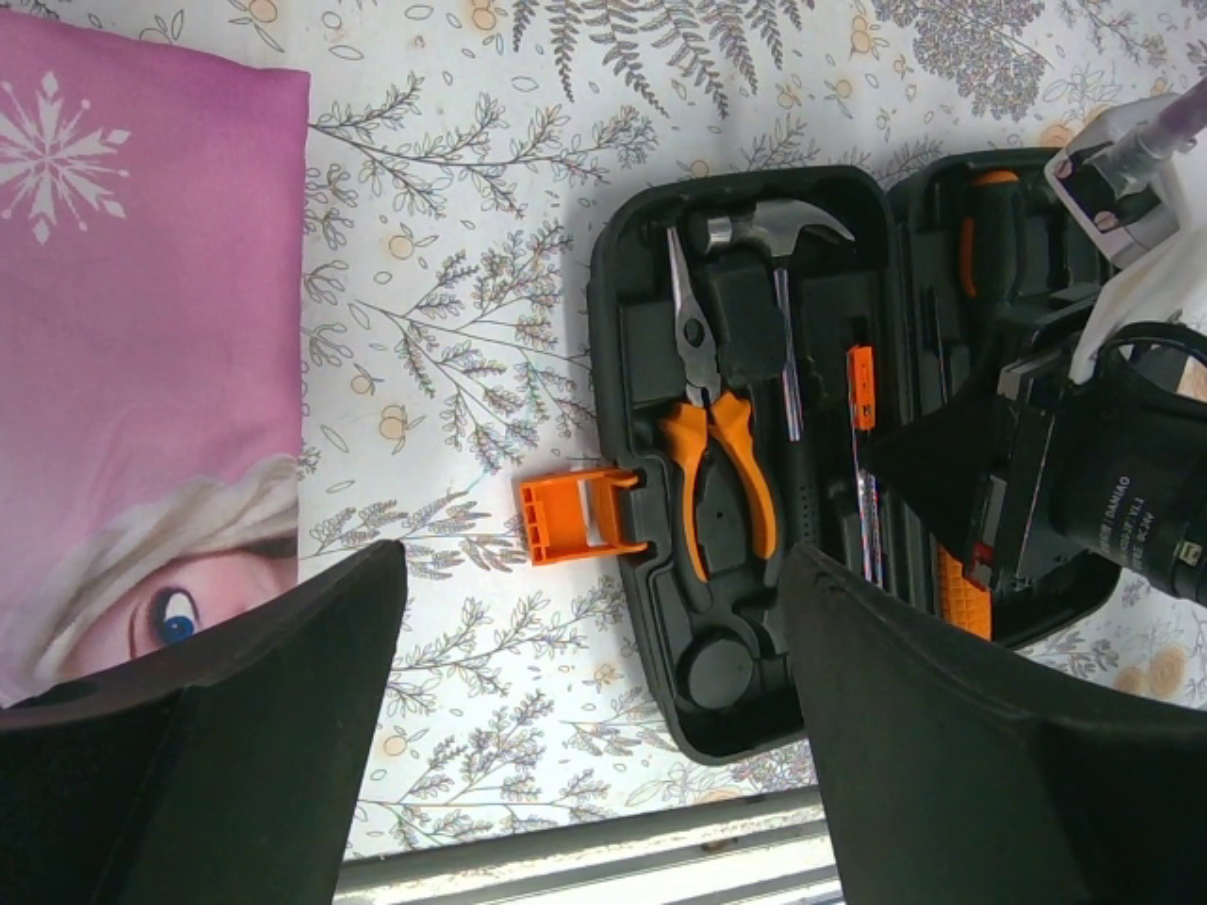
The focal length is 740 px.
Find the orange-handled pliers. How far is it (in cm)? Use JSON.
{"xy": [685, 428], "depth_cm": 30.7}
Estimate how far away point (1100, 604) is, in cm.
41.0
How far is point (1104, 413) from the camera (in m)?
0.227
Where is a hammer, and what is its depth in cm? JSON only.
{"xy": [774, 227], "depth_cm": 31.1}
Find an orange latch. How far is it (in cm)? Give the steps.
Location: (559, 508)
Edges: (577, 473), (588, 557)
Size in pixels = sqrt((588 - 577)^2 + (557 - 473)^2) = 85 px
Real size: about 3.7 cm
Depth = focal length * real size / size in pixels = 740 * 3.7 / 85 = 32.2 cm
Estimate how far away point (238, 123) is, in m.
0.221
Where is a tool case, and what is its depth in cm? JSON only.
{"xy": [881, 291], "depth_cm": 33.1}
